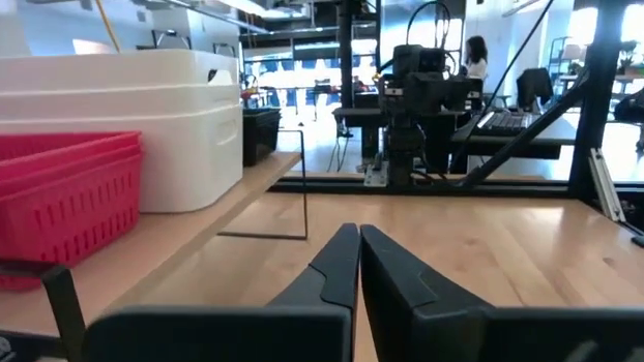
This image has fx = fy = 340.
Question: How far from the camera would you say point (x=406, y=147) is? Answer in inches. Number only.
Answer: 28.8

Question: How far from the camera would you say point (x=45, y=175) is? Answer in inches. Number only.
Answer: 7.0

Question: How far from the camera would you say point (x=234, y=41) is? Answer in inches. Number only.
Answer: 182.3

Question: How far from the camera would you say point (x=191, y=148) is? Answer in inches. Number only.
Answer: 11.2

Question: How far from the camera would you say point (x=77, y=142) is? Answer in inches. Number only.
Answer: 10.2

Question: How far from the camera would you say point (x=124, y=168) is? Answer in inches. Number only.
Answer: 9.4

